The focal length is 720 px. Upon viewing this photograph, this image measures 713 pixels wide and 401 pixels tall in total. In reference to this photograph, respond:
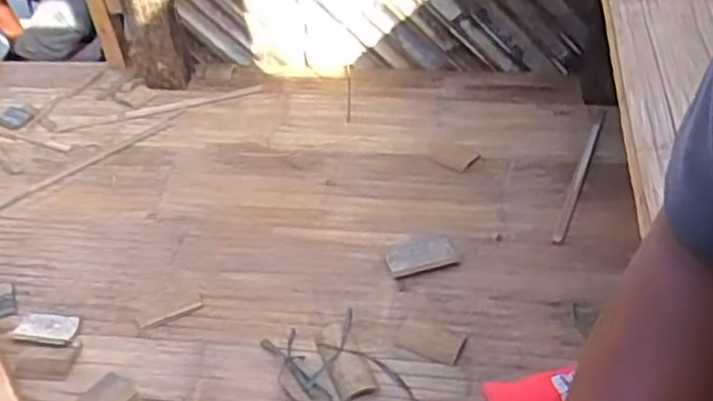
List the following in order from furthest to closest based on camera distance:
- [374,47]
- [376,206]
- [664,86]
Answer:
[374,47]
[376,206]
[664,86]

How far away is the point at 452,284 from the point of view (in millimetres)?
1325

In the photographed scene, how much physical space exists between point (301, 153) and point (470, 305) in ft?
1.920

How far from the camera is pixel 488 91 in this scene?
5.860ft

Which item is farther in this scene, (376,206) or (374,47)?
(374,47)

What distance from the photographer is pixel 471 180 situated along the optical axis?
1.537 metres

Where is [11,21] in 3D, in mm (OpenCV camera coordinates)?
(-1195, -621, 2505)

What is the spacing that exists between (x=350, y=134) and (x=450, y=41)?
0.386 metres

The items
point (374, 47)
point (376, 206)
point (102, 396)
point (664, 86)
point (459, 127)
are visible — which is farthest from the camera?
point (374, 47)

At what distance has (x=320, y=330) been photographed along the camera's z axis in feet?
4.185

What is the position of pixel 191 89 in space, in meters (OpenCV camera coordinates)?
(-0.430, -0.291, 1.889)

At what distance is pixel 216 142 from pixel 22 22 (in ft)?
3.840

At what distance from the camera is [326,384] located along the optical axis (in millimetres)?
1172

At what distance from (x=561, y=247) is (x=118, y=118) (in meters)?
1.117

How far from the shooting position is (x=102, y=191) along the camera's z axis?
1.611m

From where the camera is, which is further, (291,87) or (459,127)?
(291,87)

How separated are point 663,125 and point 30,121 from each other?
1.525 m

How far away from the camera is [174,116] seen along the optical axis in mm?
1814

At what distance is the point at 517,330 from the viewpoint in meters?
1.238

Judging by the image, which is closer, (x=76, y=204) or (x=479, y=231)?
(x=479, y=231)

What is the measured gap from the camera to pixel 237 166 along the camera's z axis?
165.4 centimetres

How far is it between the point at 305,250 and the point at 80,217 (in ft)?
1.670

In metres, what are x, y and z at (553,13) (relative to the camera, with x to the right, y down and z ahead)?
(0.466, -0.445, 1.716)
